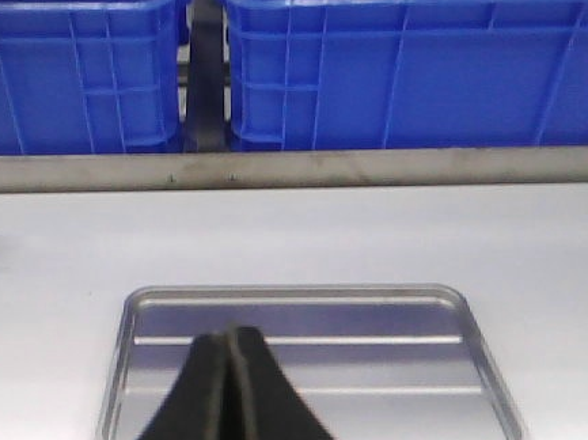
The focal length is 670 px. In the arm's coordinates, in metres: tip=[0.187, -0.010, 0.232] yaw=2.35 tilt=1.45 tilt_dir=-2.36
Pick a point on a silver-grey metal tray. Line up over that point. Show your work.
Silver-grey metal tray: at (390, 364)
Where the gripper would land: below the image
Offset right in the image ~ 0.101 m
Offset up in the image ~ 0.240 m
Image right, in the arm's axes = (cos(yaw), sin(yaw)) = (cos(2.35), sin(2.35)) = (-0.703, 0.711)
Image up, in the arm's axes = (-sin(yaw), cos(yaw)) = (-0.711, -0.703)
Move = offset right * image right + offset up * image up = 0.101 * (-0.703, 0.711) + 0.240 * (-0.711, -0.703) = (-0.242, -0.097) m
Goal = tip + move = (0.187, -0.010) + (-0.242, -0.097) = (-0.055, -0.107) m
Length of the move = sqrt((-0.242)**2 + (-0.097)**2) = 0.261 m
Lined up already (within 0.02 m)? 0.261 >= 0.02, so no
